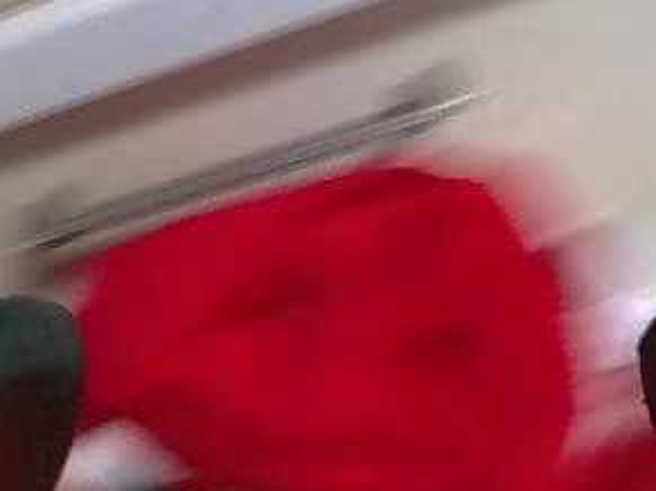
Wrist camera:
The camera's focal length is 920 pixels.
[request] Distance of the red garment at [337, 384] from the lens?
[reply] 294 mm.
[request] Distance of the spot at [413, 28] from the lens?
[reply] 374 mm.
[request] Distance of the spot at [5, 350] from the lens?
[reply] 80 mm.
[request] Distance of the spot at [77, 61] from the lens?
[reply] 365 mm.
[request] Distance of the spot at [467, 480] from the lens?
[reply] 274 mm.
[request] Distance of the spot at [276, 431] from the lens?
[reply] 292 mm.
